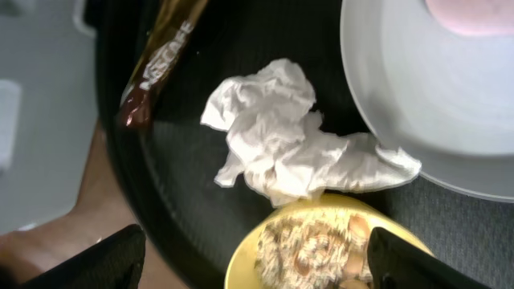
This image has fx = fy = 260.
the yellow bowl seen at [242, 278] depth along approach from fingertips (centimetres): 5.3
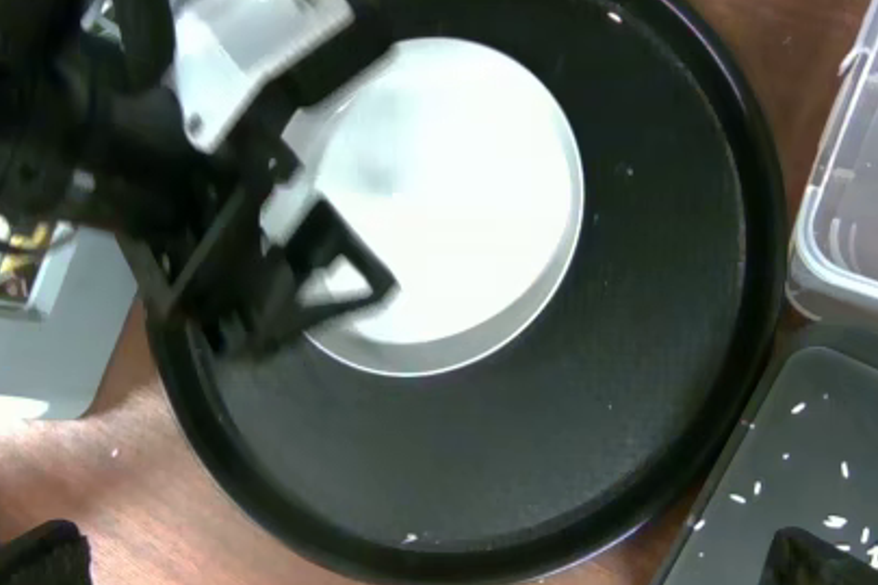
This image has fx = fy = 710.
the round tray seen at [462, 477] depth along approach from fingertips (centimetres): 23.4
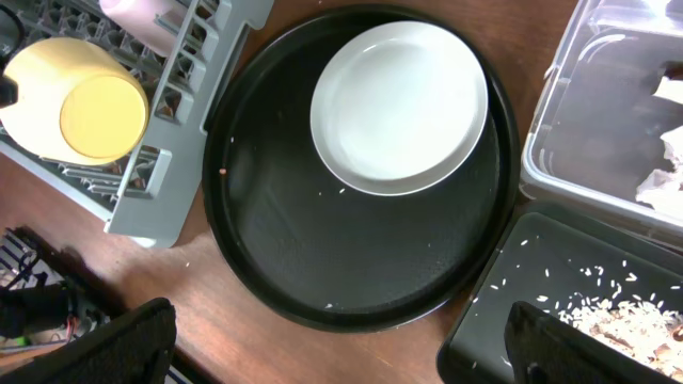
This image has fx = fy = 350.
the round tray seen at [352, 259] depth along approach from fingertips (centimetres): 24.6
